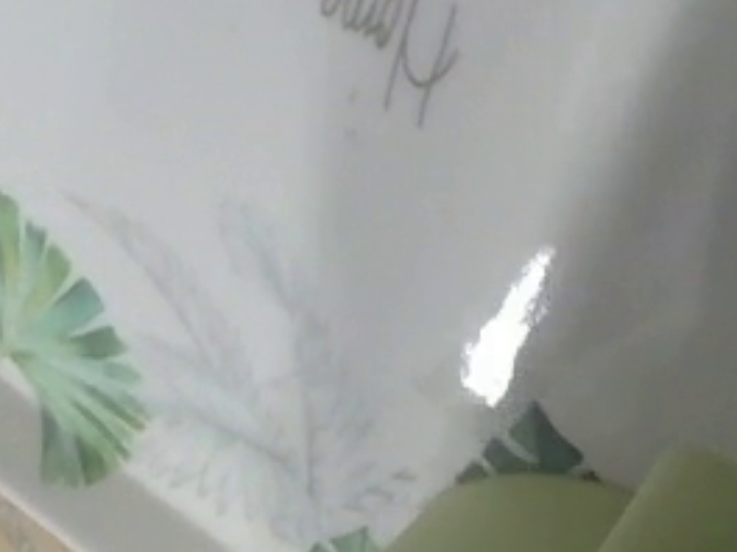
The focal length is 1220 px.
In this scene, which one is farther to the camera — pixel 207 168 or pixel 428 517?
pixel 207 168

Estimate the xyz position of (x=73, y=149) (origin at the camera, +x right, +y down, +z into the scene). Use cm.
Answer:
(-5.0, -2.1, 22.0)

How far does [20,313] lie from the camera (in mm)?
256

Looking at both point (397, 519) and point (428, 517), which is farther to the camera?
point (397, 519)

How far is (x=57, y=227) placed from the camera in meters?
0.23

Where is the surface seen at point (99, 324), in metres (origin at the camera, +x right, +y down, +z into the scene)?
(-0.051, 0.010, 0.239)

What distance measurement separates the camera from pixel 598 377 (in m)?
0.17

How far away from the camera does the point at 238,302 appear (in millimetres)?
210

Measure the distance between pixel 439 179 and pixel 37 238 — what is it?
100mm

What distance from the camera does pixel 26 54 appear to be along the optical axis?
0.711 feet

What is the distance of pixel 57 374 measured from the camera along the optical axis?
0.26 meters

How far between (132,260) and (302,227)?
0.147 ft

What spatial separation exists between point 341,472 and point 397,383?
27 mm

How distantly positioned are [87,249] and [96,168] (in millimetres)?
19

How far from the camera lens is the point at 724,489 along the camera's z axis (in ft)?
0.43

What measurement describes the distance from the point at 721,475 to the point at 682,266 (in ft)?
0.10

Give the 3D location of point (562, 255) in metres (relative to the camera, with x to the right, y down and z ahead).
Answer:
(0.026, -0.003, 0.163)

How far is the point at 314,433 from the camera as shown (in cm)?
21.3

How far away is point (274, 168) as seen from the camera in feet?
0.62

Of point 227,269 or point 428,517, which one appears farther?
point 227,269

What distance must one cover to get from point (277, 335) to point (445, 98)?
0.197ft
